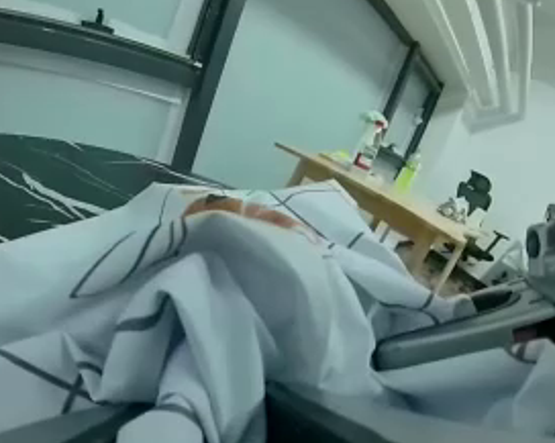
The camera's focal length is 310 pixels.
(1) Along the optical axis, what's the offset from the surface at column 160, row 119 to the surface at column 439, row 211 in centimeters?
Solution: 20.1
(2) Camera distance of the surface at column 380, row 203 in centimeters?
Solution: 100.2
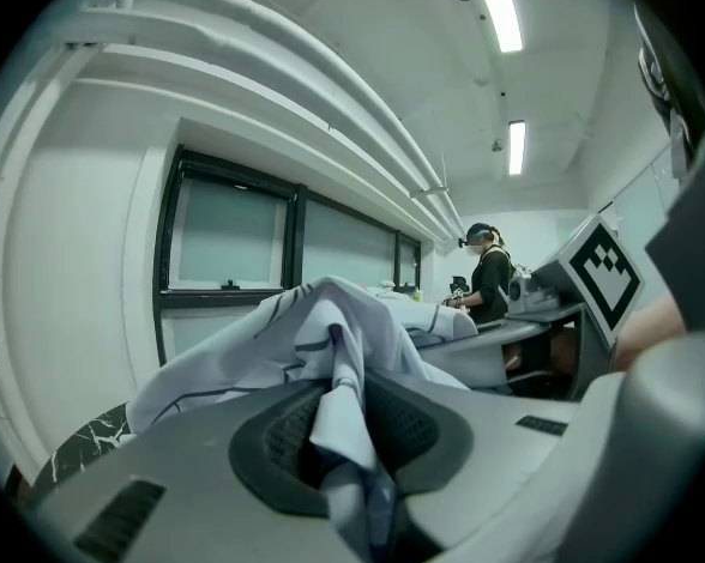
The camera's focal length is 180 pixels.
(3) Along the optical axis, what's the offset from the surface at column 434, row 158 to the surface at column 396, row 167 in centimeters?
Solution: -139.5
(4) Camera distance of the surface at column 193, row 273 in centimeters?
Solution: 86.5
